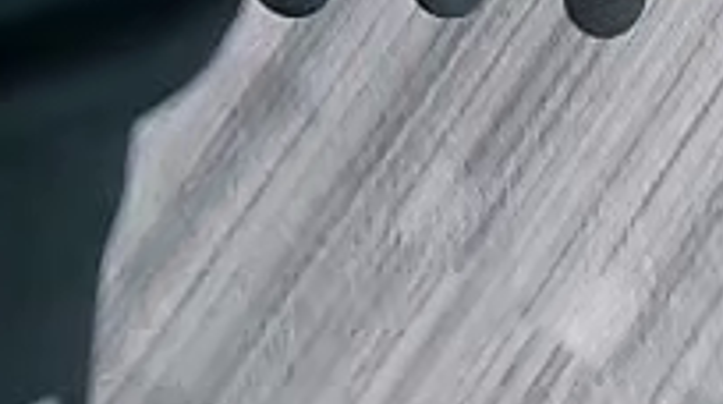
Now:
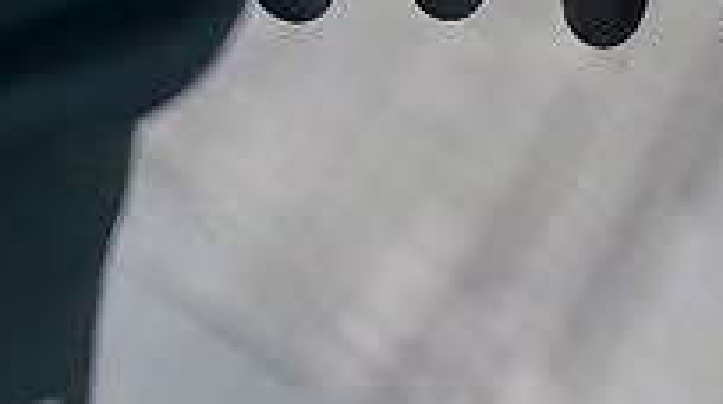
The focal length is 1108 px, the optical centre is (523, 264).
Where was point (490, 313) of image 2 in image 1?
out of view
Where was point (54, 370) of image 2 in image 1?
on the gripper
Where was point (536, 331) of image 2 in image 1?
out of view
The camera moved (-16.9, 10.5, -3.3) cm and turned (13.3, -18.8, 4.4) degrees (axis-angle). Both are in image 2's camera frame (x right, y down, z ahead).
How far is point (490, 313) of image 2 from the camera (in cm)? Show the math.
In image 1: out of view, so can't triangulate
Estimated depth ≈ 69.6 cm
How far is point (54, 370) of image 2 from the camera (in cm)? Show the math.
In image 1: it moves with the camera, so can't triangulate
Estimated depth ≈ 6.7 cm
